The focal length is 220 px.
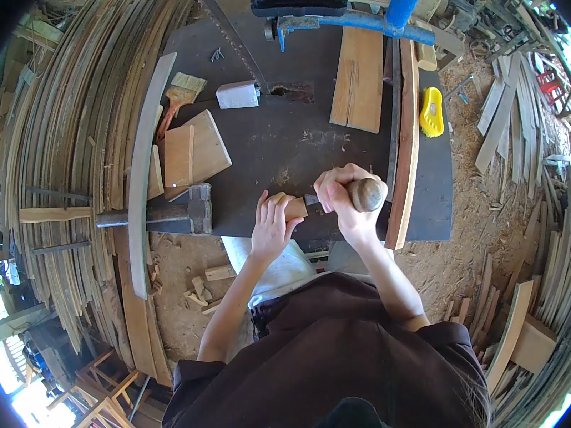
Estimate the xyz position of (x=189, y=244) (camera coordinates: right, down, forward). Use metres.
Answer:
(-0.592, 0.185, 1.240)

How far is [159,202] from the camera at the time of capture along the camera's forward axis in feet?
1.387

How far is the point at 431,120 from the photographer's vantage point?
1.220 feet

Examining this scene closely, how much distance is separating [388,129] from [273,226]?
316 mm

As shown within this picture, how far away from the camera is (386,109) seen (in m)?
0.401

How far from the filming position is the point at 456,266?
1.112 meters

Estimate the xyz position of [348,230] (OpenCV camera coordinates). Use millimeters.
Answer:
(66, 17, 223)

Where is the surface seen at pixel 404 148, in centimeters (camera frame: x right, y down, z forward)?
(23.5, -13.2, 37.2)

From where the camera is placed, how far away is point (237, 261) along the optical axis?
0.482 m

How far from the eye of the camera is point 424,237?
423 millimetres

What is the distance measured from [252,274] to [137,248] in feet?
0.881

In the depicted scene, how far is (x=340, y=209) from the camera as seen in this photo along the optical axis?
20.9 cm

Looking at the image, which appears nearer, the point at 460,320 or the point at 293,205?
the point at 293,205

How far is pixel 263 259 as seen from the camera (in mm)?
421

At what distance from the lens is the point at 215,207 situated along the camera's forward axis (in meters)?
0.462

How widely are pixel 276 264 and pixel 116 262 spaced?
4.740 ft

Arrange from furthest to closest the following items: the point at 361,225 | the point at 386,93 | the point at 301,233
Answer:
the point at 301,233 > the point at 386,93 > the point at 361,225

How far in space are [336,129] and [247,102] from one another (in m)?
0.202

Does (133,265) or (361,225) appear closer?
(361,225)

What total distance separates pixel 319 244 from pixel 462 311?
1309 mm

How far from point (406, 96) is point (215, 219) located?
49.8 centimetres

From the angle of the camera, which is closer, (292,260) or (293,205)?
(293,205)

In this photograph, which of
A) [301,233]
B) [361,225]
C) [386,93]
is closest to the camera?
[361,225]
